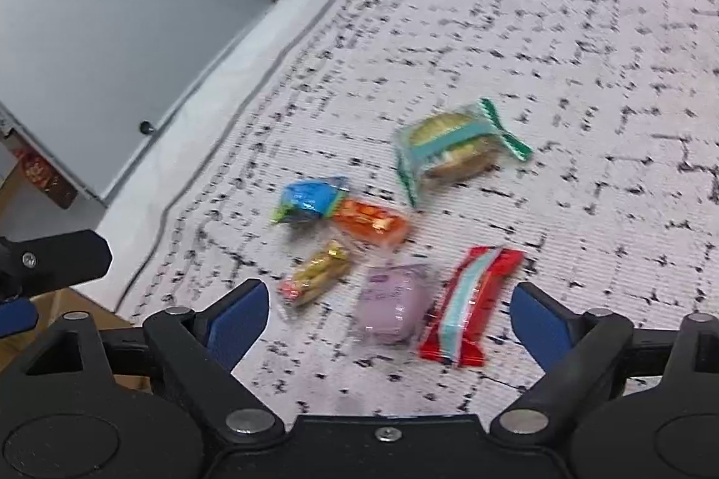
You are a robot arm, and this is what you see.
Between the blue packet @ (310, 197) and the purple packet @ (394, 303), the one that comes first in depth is the purple packet.
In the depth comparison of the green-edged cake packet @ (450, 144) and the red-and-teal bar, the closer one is the red-and-teal bar.
